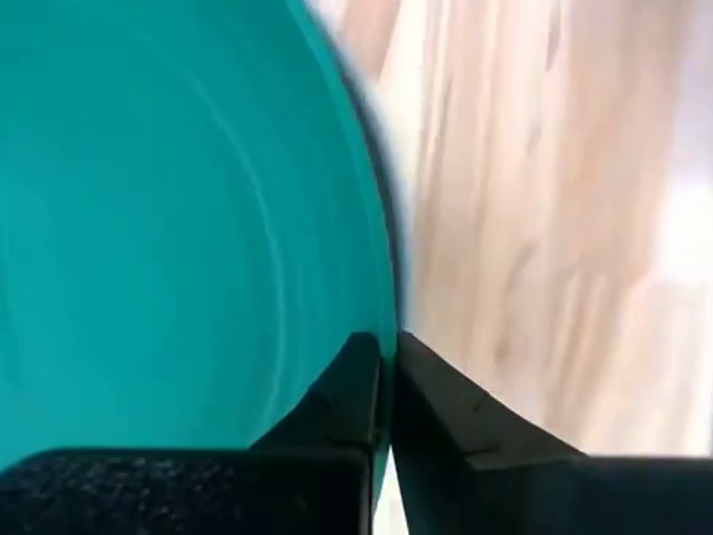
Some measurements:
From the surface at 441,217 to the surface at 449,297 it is 2.6 cm.
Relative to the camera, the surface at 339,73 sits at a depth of 15.4 cm.
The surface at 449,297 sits 15.6 cm from the camera.
